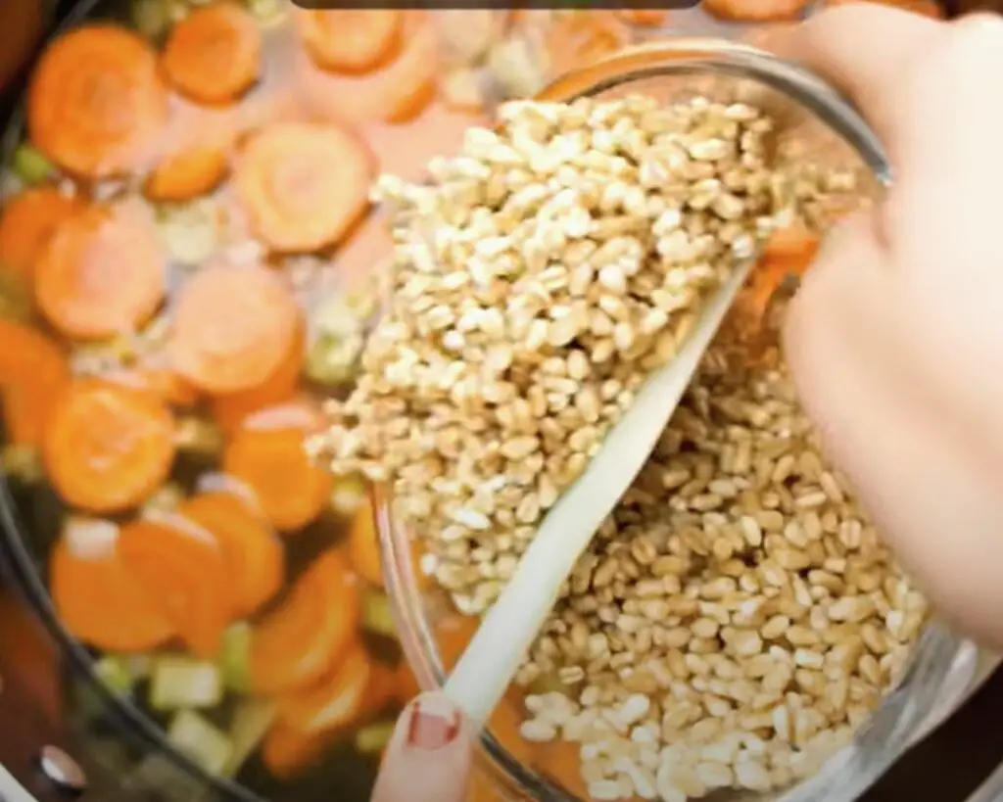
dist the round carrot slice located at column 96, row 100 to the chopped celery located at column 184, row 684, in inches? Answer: Just about 4.8 inches.
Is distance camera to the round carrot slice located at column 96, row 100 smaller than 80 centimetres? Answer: yes
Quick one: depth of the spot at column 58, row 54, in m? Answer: Its depth is about 0.377 metres.
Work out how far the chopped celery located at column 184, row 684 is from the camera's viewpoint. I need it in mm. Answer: The camera is 372 millimetres from the chopped celery located at column 184, row 684.
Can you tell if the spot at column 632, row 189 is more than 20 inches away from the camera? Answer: no
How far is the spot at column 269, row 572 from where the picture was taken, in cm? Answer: Depth: 37.0 centimetres.
